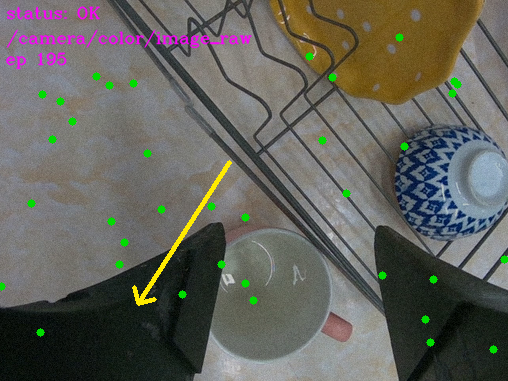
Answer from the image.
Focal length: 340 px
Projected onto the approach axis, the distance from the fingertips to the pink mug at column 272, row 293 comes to 0.04 meters.
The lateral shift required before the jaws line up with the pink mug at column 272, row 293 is 0.02 meters to the left.
